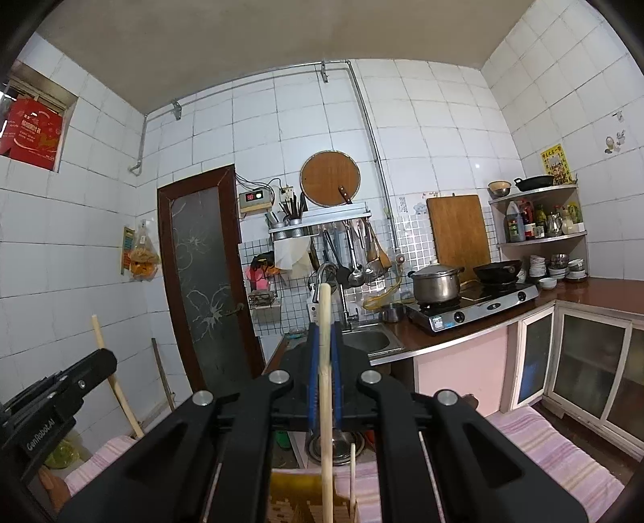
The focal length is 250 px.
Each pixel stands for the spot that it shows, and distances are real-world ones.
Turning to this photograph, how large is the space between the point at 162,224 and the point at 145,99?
3.614 ft

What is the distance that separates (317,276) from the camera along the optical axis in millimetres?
1377

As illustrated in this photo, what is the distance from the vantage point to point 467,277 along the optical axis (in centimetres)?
142.3

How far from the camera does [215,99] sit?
1502mm

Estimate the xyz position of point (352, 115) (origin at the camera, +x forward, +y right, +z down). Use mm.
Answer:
(1485, 205, -1026)

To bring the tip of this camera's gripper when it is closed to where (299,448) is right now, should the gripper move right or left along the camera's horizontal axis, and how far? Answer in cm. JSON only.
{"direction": "left", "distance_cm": 11.8}

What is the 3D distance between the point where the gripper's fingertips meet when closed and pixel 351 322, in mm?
1303

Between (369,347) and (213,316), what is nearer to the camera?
(369,347)

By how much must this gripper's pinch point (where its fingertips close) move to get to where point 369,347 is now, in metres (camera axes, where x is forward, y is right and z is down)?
(0.907, 0.204, 0.329)

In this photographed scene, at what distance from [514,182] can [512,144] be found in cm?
48.1

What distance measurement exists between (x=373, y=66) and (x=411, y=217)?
1281 millimetres

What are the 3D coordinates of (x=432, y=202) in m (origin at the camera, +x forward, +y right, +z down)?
(1.457, 0.707, -0.394)

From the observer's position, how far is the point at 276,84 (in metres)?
1.493

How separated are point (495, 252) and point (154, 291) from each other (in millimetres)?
2498

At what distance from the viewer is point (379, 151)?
1479 millimetres

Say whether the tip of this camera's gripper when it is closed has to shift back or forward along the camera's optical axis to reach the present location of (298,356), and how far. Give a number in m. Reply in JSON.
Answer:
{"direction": "back", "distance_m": 0.039}

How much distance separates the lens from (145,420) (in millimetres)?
1116

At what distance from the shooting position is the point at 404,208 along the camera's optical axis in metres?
1.474

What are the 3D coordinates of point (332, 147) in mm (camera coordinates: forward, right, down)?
(1487, 63, -759)

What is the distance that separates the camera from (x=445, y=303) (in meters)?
1.096

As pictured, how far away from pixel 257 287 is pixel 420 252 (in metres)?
1.017

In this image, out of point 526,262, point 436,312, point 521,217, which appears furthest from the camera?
point 526,262

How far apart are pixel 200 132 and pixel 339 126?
3.383ft

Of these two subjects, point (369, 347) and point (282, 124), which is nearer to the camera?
point (369, 347)

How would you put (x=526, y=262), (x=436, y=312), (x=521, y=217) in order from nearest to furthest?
(x=436, y=312), (x=521, y=217), (x=526, y=262)

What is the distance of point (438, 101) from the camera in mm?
1479

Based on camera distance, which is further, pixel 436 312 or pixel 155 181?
pixel 155 181
